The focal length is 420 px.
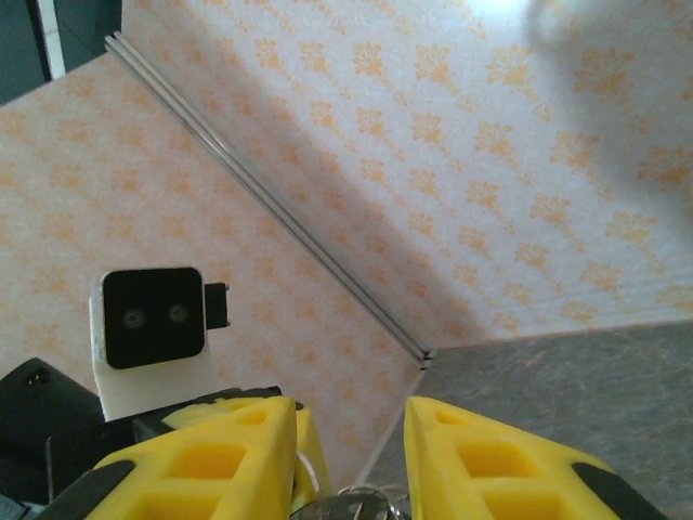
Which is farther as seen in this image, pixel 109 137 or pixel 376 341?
pixel 376 341

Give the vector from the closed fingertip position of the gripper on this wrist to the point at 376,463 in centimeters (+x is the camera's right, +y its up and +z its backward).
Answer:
(4.8, -35.8, -71.0)

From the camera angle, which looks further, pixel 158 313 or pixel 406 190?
pixel 406 190

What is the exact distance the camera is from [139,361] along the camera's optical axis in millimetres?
173

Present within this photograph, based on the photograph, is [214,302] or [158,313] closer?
[158,313]

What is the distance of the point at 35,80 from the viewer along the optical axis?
2.46 m

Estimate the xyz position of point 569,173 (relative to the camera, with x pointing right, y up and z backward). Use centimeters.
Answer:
(26.8, 10.1, -51.6)

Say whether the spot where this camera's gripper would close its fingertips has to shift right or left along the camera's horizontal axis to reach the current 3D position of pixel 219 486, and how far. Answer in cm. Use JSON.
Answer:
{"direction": "left", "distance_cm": 1.9}

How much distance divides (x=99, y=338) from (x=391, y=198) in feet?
1.97

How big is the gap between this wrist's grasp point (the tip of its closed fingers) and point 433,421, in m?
0.02

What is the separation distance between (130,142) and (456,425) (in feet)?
2.97

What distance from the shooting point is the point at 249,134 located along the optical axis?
32.65 inches

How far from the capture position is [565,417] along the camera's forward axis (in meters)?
0.57

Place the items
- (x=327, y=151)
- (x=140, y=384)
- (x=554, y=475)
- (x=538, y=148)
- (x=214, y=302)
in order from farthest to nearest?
1. (x=327, y=151)
2. (x=538, y=148)
3. (x=214, y=302)
4. (x=140, y=384)
5. (x=554, y=475)

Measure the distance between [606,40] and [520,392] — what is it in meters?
0.50

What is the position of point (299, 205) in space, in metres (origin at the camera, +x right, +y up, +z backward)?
(-0.110, 0.109, -0.903)

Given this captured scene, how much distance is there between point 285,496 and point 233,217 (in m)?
0.85

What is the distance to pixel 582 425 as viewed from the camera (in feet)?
1.80

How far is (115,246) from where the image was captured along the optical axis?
76.4 centimetres

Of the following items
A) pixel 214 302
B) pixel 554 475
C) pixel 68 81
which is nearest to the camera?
pixel 554 475

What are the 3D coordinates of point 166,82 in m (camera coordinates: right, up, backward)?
(-0.377, 0.354, -0.857)

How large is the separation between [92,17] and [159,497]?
10.867 feet

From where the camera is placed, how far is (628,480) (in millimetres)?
458

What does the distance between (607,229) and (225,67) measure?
25.59 inches

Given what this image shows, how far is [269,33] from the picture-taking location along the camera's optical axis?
628mm

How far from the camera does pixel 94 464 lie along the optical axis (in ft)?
0.49

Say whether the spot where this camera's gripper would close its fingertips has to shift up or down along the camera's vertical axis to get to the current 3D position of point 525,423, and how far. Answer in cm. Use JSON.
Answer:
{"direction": "down", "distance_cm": 20.9}
